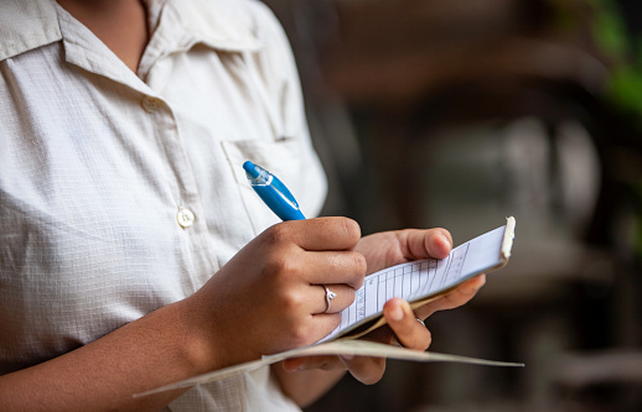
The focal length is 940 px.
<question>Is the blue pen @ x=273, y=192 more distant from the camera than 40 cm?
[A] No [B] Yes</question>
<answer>[B]</answer>
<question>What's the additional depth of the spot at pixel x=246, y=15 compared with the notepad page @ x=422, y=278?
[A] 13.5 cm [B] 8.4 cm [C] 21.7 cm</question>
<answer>[C]</answer>
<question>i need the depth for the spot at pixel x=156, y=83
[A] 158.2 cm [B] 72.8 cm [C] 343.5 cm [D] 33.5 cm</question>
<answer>[B]</answer>
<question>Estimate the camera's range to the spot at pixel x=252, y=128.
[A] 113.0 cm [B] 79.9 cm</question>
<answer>[B]</answer>
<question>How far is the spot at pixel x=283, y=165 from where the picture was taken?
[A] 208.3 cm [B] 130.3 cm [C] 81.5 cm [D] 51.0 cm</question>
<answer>[C]</answer>
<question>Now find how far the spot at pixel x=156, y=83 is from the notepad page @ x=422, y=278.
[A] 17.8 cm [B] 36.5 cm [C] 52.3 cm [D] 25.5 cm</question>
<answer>[D]</answer>
